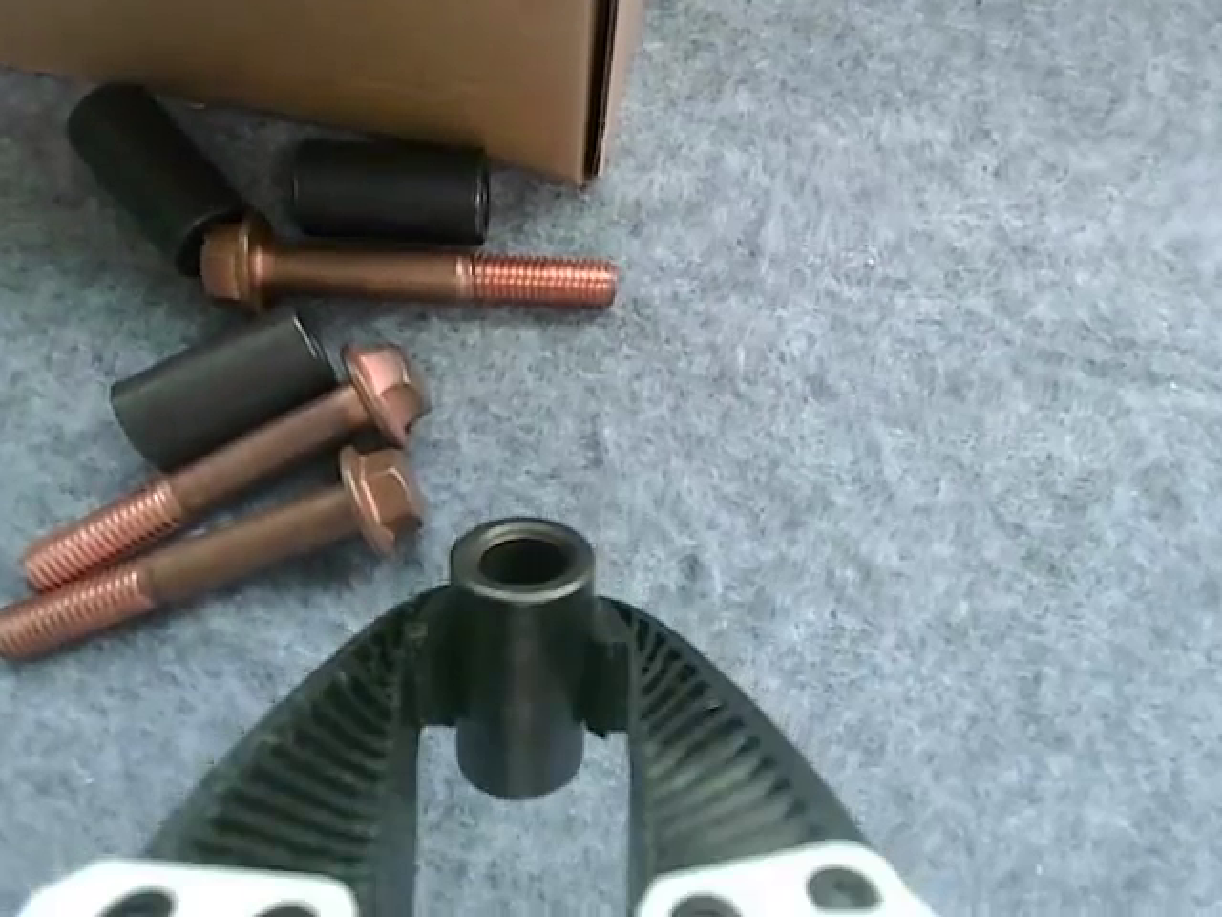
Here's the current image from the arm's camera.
Could you work out how the cardboard box at (520, 77) must move to reach the dark metal sleeve at (128, 142), in terms of the camera's left/right, up/down and forward/back? I need it in mm.
left by 72, down by 6 and forward by 15

If the dark metal sleeve at (128, 142) were picked up and set down at the long copper bolt at (384, 396), which way would it have moved across the image: left or right?
right

From this view, does the dark metal sleeve at (128, 142) appear wider than 30mm?
no

Toward the long copper bolt at (384, 396) in the image: is the cardboard box at (520, 77) moved up or down?
down

